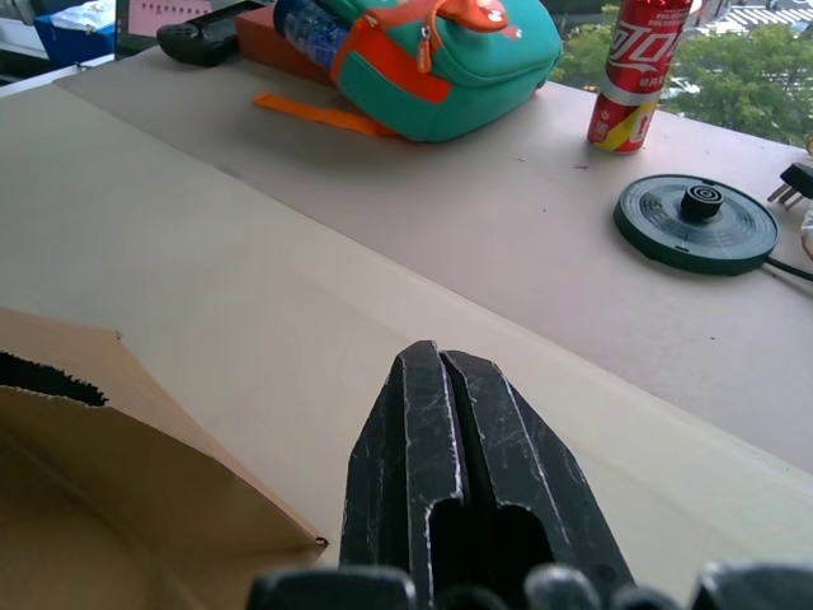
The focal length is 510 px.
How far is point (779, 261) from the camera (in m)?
0.376
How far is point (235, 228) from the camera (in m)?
0.406
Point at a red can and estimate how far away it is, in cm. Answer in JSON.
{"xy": [648, 31], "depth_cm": 41.5}
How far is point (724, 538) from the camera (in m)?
0.237
